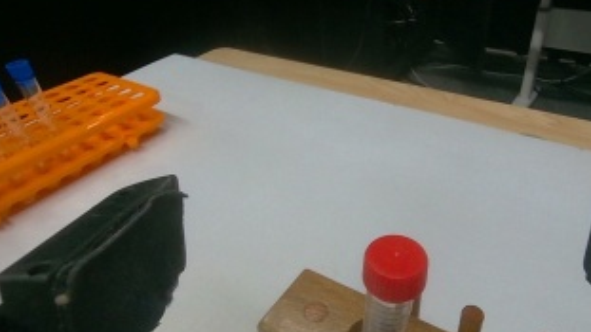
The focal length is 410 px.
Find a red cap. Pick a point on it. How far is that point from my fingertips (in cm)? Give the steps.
Where the fingertips would meet: at (373, 192), depth ~ 11.2 cm
Red cap: at (396, 260), depth ~ 13.1 cm
Ahead = object depth - fingertip depth = 13.1 - 11.2 = 1.9 cm
Right of the fingertips ~ 0.9 cm
Down from the fingertips ~ 2.3 cm
Total distance = sqrt(ahead**2 + right**2 + down**2) = sqrt(1.9**2 + 0.9**2 + 2.3**2) = 3.1 cm
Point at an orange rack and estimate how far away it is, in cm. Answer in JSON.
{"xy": [99, 116], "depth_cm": 40.6}
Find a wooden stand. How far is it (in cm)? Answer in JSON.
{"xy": [310, 325], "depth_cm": 16.5}
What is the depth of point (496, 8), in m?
2.004
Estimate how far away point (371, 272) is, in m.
0.130
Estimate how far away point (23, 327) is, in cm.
5.5
